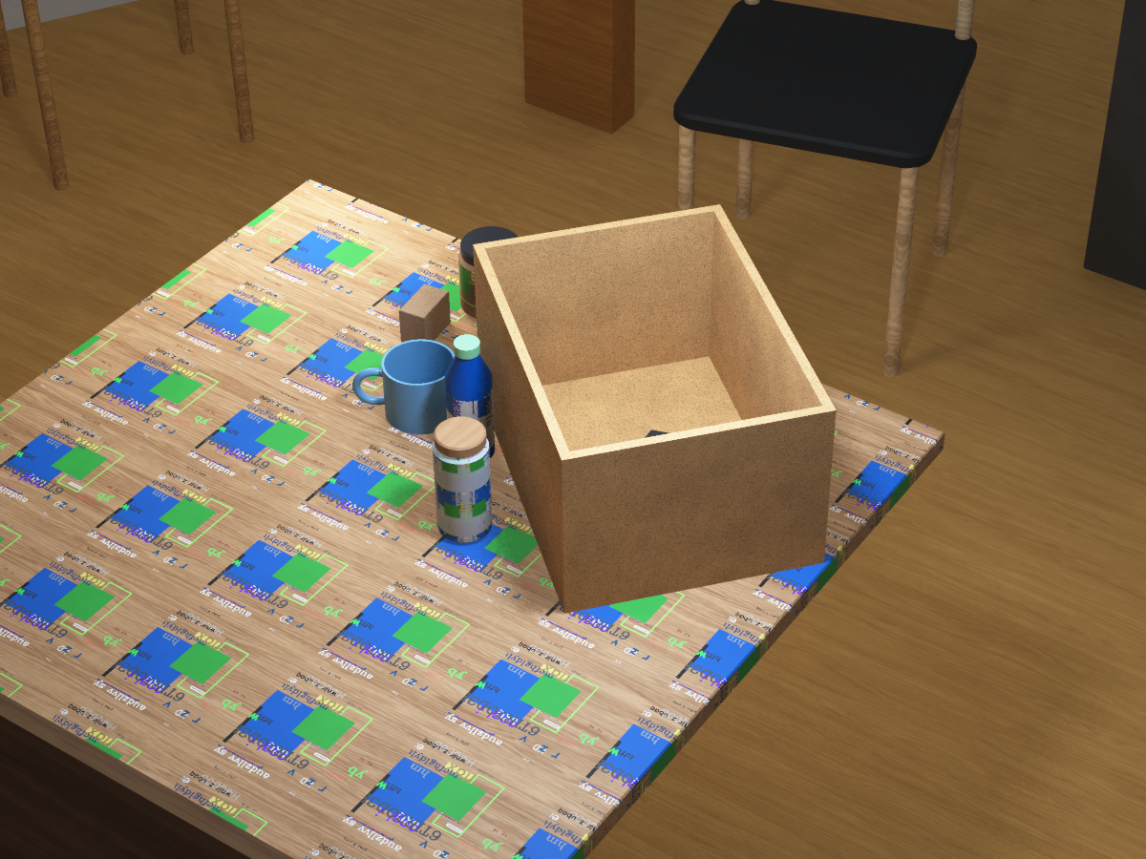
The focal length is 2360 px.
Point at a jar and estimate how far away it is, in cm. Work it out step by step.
Pixel: (462, 479)
Edges: (459, 416), (465, 542)
Size in the image = sqrt((465 - 459)**2 + (542 - 416)**2) = 126 px
Physical size ~ 14.8 cm
Distance from the camera = focal length * physical size / size in the image = 2360 * 14.8 / 126 = 277.2 cm
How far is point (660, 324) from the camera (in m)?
2.866
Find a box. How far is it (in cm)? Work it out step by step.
Pixel: (425, 314)
Edges: (422, 285), (426, 339)
Size in the image = sqrt((426 - 422)**2 + (339 - 285)**2) = 54 px
Physical size ~ 7.1 cm
Distance from the camera = focal length * physical size / size in the image = 2360 * 7.1 / 54 = 310.3 cm
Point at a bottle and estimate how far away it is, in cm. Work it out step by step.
Pixel: (470, 386)
Edges: (446, 397), (492, 395)
Size in the image = sqrt((492 - 446)**2 + (397 - 395)**2) = 46 px
Physical size ~ 5.3 cm
Distance from the camera = focal length * physical size / size in the image = 2360 * 5.3 / 46 = 271.9 cm
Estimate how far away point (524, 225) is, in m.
4.471
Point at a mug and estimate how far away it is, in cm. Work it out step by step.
Pixel: (411, 385)
Edges: (396, 428), (406, 340)
Size in the image = sqrt((406 - 396)**2 + (428 - 340)**2) = 89 px
Physical size ~ 10.8 cm
Distance from the camera = focal length * physical size / size in the image = 2360 * 10.8 / 89 = 286.4 cm
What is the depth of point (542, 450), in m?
2.528
